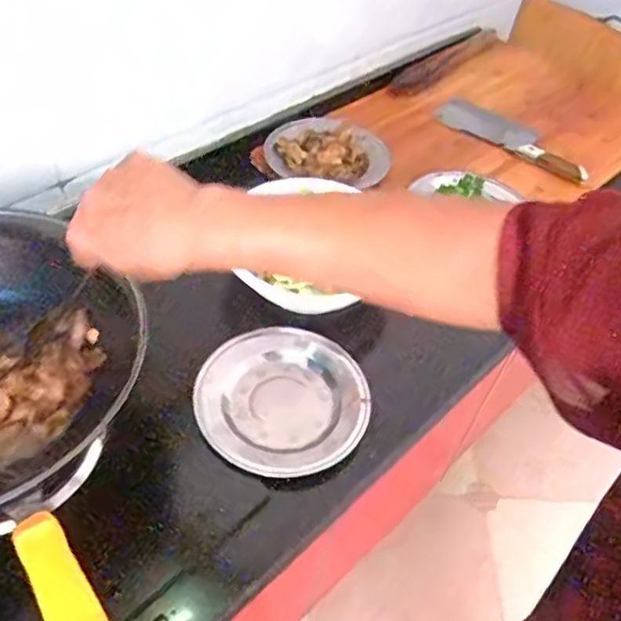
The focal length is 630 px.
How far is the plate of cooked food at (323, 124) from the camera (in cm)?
111.6
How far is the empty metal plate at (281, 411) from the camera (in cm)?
76.5
